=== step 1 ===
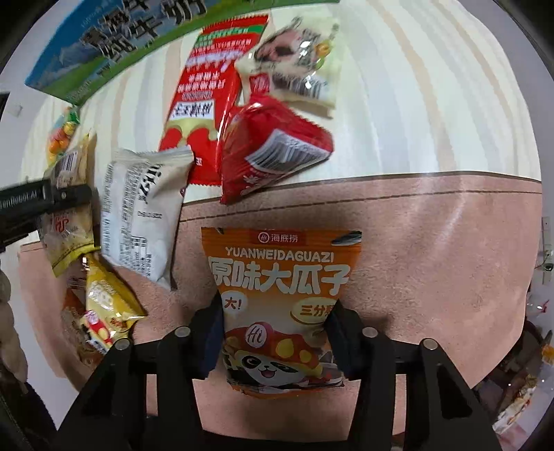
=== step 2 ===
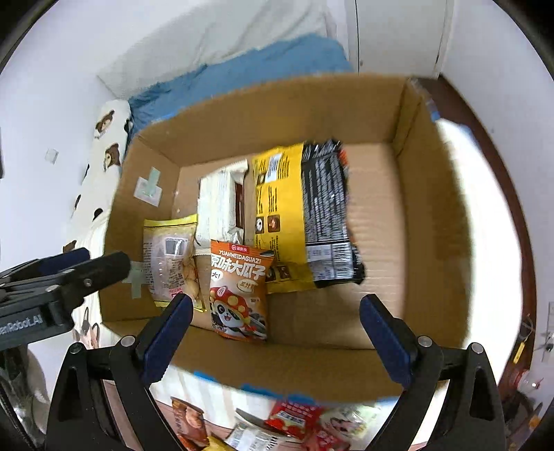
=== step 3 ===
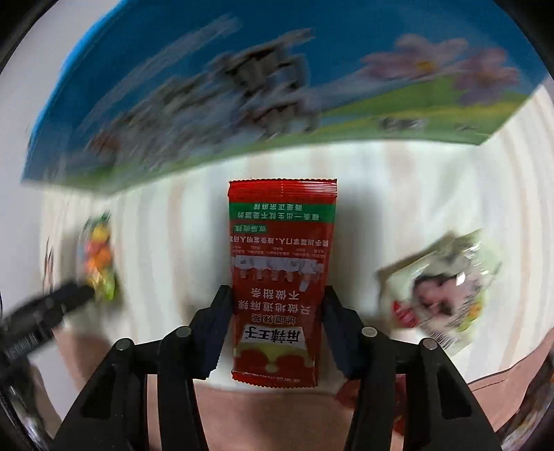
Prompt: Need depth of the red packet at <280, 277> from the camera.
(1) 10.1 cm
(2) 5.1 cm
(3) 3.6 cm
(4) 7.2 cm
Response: (1)

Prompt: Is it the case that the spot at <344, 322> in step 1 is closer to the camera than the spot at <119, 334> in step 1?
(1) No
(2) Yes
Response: (2)

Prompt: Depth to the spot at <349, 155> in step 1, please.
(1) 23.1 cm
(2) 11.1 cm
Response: (2)

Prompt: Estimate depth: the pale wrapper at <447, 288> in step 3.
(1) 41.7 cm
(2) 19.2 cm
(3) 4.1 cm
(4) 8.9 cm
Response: (4)

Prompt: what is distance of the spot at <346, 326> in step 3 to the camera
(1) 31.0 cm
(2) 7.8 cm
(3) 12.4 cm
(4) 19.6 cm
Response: (2)

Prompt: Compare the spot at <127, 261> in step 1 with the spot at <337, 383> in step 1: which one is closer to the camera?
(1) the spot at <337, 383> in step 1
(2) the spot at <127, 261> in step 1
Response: (1)

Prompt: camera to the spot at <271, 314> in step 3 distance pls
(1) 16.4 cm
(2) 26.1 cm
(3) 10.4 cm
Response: (3)

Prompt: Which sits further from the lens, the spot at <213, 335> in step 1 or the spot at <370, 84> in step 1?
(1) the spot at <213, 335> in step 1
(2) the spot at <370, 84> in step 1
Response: (2)

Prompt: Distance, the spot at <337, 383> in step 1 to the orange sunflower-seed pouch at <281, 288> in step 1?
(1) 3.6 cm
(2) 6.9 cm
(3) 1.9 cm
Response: (2)

